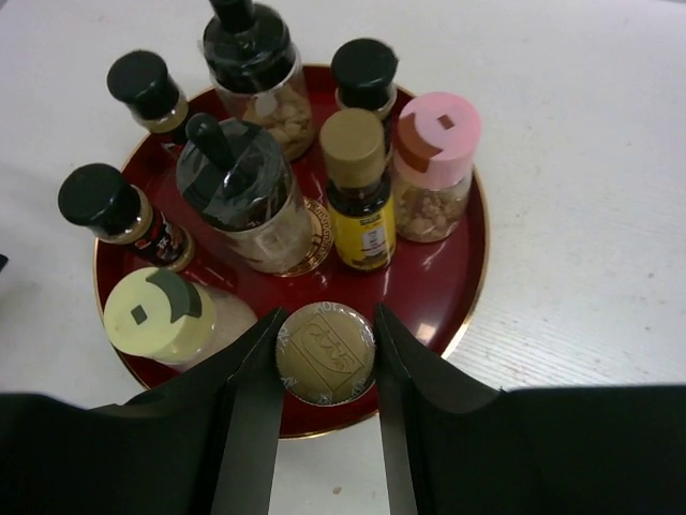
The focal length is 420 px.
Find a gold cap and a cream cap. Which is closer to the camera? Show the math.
Gold cap: at (351, 136), depth ≈ 18.6 cm
Cream cap: at (158, 317), depth ≈ 21.4 cm
Comparison: 18.6 < 21.4
Closer to the camera: gold cap
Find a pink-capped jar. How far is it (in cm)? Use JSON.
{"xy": [440, 123], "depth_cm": 23.4}
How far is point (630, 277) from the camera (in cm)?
30.7
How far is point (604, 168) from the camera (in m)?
0.335
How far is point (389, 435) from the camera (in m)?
0.099
